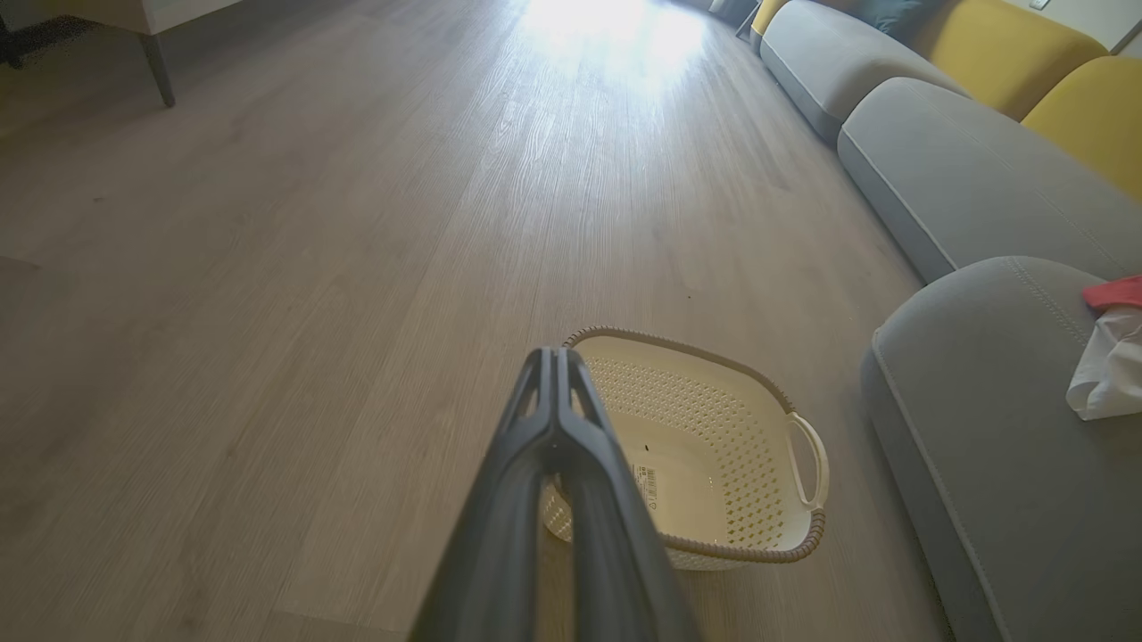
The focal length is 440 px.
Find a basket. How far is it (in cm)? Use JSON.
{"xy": [703, 417], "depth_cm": 59.2}
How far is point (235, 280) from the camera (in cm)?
62.8
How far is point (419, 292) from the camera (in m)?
0.70
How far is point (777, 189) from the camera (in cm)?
133.5
